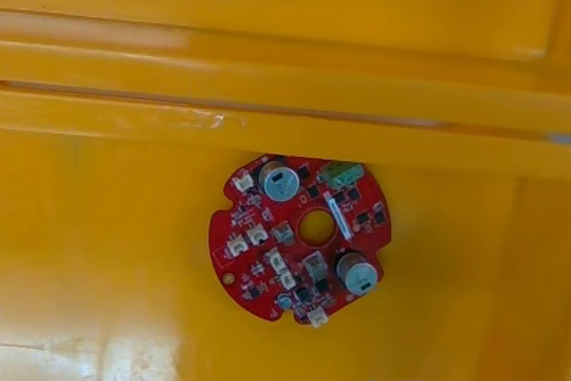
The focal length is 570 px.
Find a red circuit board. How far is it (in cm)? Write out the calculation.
Position in the image: (245, 269)
Endpoints: (209, 231), (381, 247)
Apparent size = √((381 − 209)² + (247 − 231)²) = 173 px
True size ≈ 8.8 cm
Distance from the camera = focal length × true size / apparent size = 570 × 8.8 / 173 = 29.0 cm
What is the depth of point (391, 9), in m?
0.26
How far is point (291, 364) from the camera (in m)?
0.31
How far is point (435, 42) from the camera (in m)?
0.27
